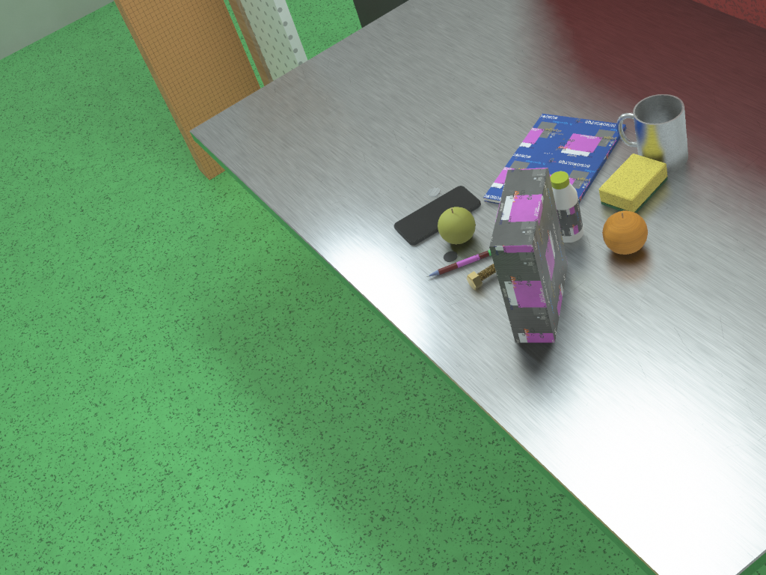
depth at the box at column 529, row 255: 1.45 m
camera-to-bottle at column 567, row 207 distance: 1.67 m
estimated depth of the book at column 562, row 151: 1.88 m
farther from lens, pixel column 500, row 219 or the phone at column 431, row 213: The phone at column 431, row 213
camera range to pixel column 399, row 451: 2.41 m
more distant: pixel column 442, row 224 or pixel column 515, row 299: Pixel column 442, row 224
